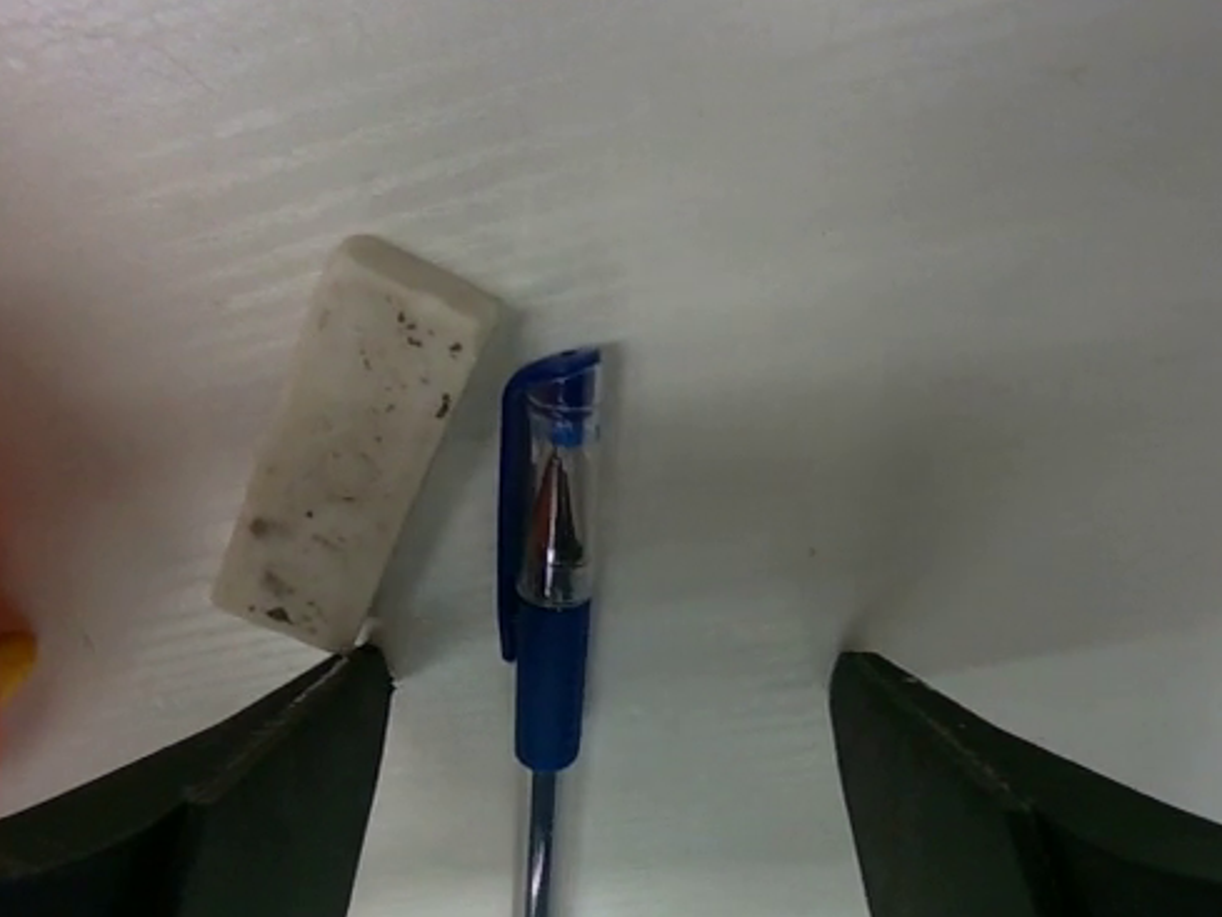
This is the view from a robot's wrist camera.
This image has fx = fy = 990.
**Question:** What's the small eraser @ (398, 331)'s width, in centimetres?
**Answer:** 1.9 centimetres

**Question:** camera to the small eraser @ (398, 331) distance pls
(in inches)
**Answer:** 4.6 inches

